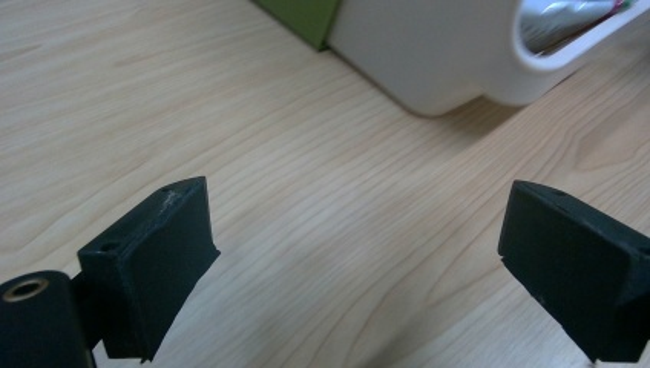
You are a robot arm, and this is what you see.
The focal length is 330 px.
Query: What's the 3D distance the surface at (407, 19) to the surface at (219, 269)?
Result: 5.4 inches
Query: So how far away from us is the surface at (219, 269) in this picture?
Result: 5.2 inches
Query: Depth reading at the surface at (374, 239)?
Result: 5.5 inches
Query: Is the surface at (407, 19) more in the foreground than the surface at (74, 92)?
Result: yes
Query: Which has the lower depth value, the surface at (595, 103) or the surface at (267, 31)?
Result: the surface at (595, 103)
